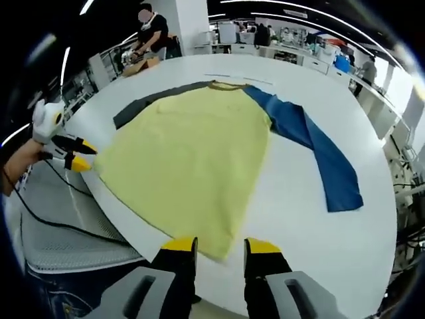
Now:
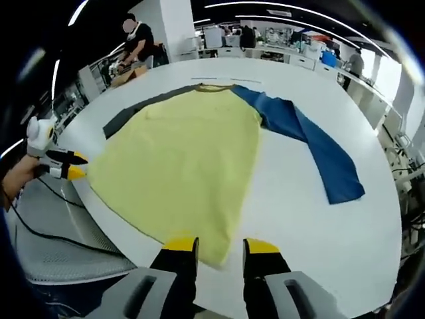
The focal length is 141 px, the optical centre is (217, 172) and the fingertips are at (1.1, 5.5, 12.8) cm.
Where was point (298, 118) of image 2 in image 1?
[307, 125]
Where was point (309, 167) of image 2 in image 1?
[313, 174]
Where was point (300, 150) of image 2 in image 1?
[306, 157]
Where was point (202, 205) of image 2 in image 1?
[210, 203]
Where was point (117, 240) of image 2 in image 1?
[125, 231]
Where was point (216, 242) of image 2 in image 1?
[220, 239]
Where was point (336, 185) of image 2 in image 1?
[337, 194]
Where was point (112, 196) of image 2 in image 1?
[121, 188]
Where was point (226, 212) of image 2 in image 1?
[231, 212]
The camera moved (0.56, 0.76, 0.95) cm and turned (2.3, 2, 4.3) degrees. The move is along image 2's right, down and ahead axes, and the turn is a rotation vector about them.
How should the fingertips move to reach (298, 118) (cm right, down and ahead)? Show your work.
Same point in image 1: (307, 125)
Lens distortion: too large to triangulate
Depth by eye ~ 24.4 cm
Right of the camera ~ 16.8 cm
Down from the camera ~ -11.3 cm
Offset = (right, down, depth) - fingertips = (16.8, -11.3, 24.4) - (1.1, 5.5, 12.8) = (15.7, -16.8, 11.6) cm
Would closing now pinch that exact spot? no
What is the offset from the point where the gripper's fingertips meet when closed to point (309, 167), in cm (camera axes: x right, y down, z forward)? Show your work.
Same point in image 1: (313, 174)
Lens distortion: too large to triangulate
Depth by eye ~ 18.4 cm
Right of the camera ~ 14.0 cm
Down from the camera ~ -0.9 cm
Offset = (right, down, depth) - fingertips = (14.0, -0.9, 18.4) - (1.1, 5.5, 12.8) = (12.9, -6.4, 5.6) cm
Would closing now pinch that exact spot? no
